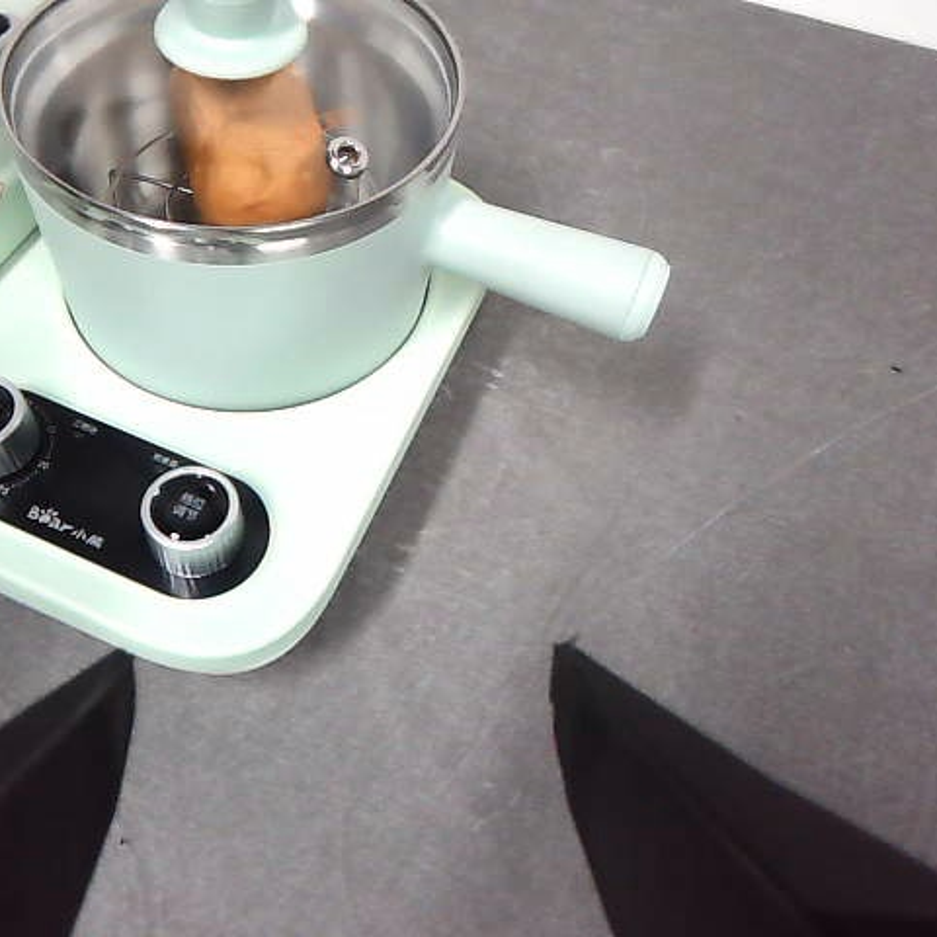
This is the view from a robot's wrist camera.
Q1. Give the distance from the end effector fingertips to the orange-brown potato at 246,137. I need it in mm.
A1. 230 millimeters

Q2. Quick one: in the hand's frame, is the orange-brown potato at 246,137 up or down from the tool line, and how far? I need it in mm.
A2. up by 68 millimeters

